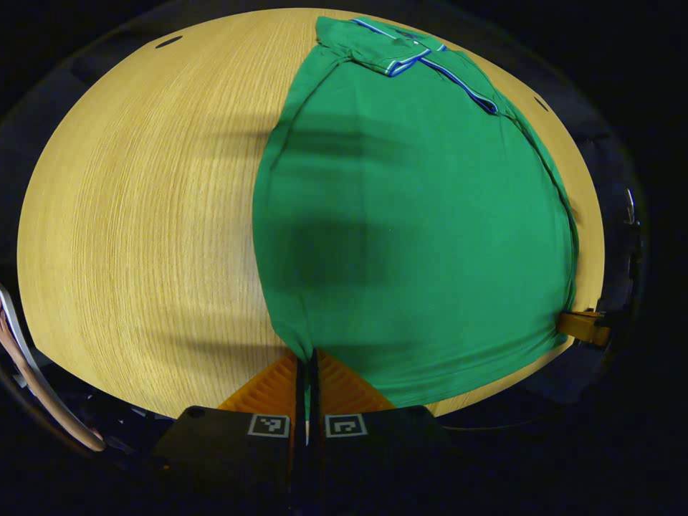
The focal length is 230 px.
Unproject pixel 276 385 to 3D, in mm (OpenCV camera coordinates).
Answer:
(-32, 73, 95)

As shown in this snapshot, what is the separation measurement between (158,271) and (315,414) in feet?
0.43

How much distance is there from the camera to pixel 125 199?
4.08 inches

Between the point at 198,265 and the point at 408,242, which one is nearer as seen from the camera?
the point at 198,265

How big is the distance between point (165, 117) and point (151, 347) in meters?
0.21

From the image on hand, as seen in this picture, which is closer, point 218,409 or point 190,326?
point 218,409

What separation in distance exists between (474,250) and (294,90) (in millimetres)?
199

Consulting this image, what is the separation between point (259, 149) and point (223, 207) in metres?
0.05

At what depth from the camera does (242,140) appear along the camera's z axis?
0.12 m

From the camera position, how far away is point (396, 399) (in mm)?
154

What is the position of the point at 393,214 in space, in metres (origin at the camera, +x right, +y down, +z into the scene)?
(0.033, -0.032, 0.145)

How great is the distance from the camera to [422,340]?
15.6 cm

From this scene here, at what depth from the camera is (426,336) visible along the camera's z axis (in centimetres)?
15.7

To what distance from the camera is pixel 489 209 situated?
166mm

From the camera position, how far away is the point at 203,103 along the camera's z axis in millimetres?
117

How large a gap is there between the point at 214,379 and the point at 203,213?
0.13 metres

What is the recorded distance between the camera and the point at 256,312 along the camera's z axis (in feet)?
0.42

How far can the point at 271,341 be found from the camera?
13.1 cm

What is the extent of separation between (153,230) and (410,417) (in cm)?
18.1

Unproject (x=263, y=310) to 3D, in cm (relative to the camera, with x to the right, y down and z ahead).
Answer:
(-4.9, 3.7, 13.0)
